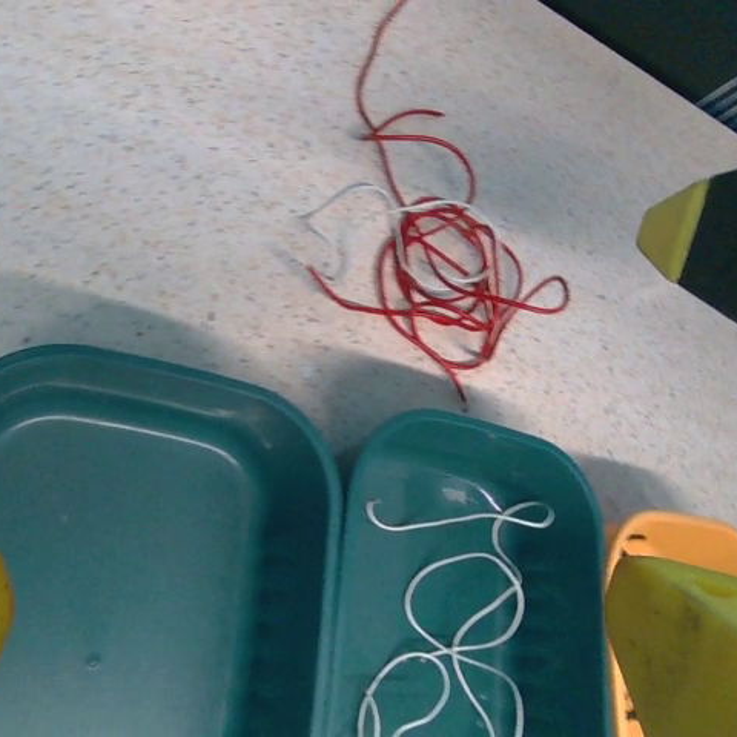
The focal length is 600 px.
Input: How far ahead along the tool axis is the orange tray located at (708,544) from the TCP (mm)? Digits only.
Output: 234
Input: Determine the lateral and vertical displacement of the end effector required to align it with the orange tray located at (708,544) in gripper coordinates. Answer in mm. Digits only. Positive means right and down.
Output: 267, 210
